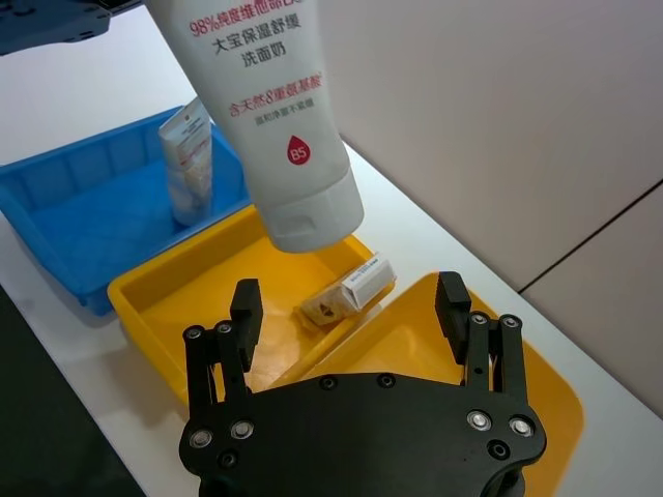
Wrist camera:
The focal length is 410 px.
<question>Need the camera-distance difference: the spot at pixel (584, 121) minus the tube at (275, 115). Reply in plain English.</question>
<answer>In this image, the spot at pixel (584, 121) is behind the tube at (275, 115) by roughly 9.9 in.</answer>
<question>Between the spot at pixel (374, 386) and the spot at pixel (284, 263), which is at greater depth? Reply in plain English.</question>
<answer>Between the spot at pixel (374, 386) and the spot at pixel (284, 263), the greater distance from the camera belongs to the spot at pixel (284, 263).</answer>
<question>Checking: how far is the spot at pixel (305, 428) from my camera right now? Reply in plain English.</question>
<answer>The camera is separated from the spot at pixel (305, 428) by 4.3 in.</answer>
